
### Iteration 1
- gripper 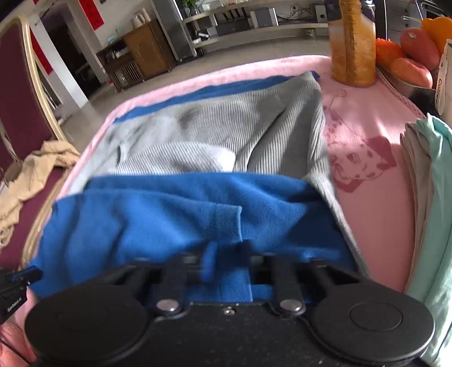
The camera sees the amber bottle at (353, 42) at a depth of 0.219 m.
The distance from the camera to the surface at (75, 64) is 2.697 m.
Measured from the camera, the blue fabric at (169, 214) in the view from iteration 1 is 0.173 m away.
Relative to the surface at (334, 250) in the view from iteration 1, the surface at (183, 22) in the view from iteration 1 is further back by 1.402 m.

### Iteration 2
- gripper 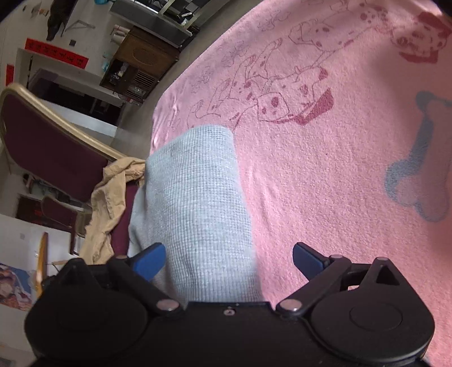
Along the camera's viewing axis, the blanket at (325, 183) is 0.168 m out.
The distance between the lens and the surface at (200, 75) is 0.403 m.
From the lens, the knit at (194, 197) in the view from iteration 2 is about 0.192 m away.
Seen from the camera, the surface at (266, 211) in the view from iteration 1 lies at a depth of 0.162 m.
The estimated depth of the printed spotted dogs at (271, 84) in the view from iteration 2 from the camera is 0.242 m.
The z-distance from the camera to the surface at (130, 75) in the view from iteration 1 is 1.912 m.
